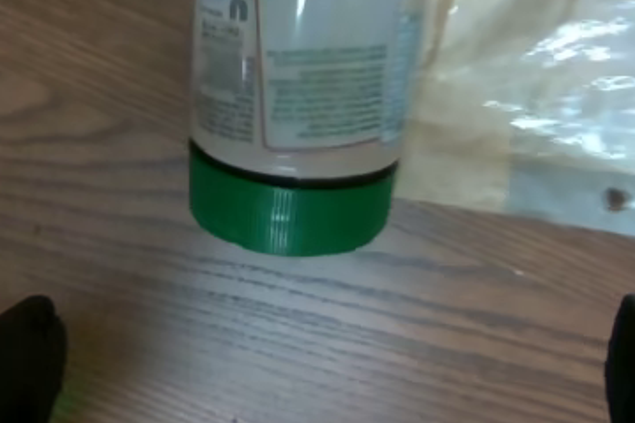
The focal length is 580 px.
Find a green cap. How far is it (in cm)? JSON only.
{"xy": [292, 220], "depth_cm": 15.3}
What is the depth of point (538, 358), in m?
0.231
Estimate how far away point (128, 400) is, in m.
0.268
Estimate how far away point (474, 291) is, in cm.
22.6
